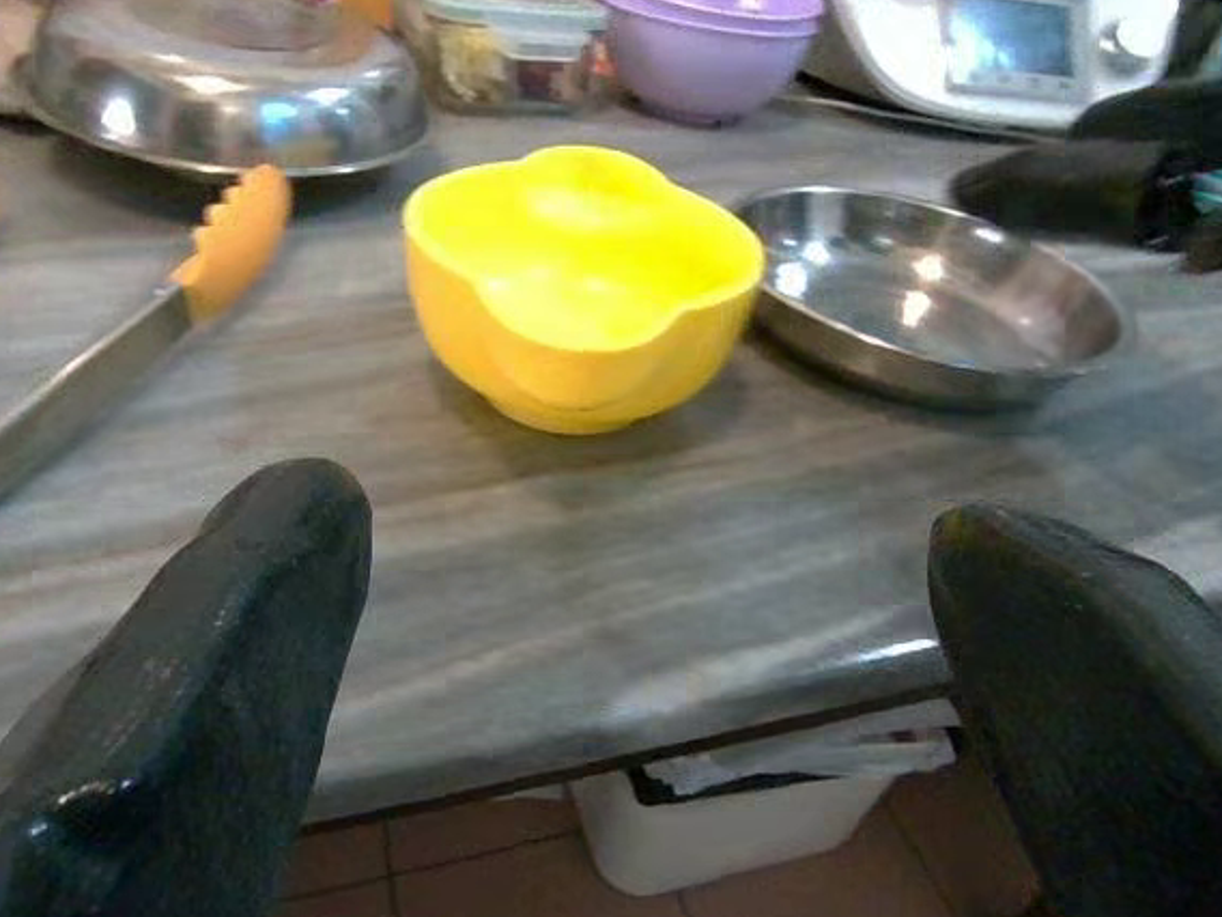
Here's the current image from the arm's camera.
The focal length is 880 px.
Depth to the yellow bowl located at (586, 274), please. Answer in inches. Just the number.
11.7
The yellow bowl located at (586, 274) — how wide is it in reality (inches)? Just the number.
4.3
